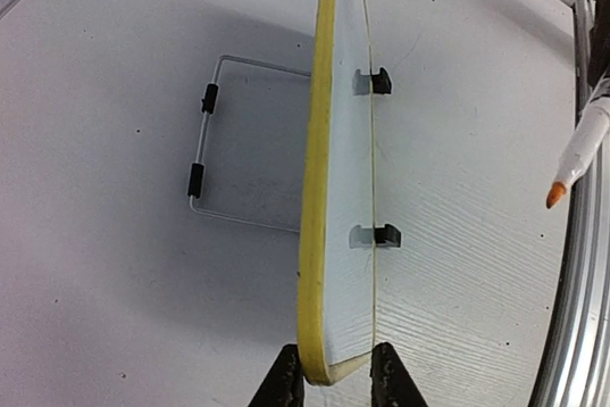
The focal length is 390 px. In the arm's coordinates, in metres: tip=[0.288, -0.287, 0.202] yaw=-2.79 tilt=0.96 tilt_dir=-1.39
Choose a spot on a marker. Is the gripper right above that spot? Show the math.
Marker: at (600, 110)
Where the gripper would land: (282, 352)
Error right in the image ≈ 0.063 m
Error up in the image ≈ 0.058 m
Image right, in the arm's axes = (cos(yaw), sin(yaw)) = (cos(-2.79), sin(-2.79)) = (-0.939, -0.344)
Image up, in the arm's axes = (-sin(yaw), cos(yaw)) = (0.344, -0.939)
Move = error right * image right + error up * image up = 0.063 * (-0.939, -0.344) + 0.058 * (0.344, -0.939) = (-0.039, -0.076) m
New position = tip + move = (0.288, -0.287) + (-0.039, -0.076) = (0.249, -0.363) m
Distance to move = sqrt((-0.039)^2 + (-0.076)^2) = 0.085 m
Lined up (within 0.02 m)? 0.085 >= 0.02, so no
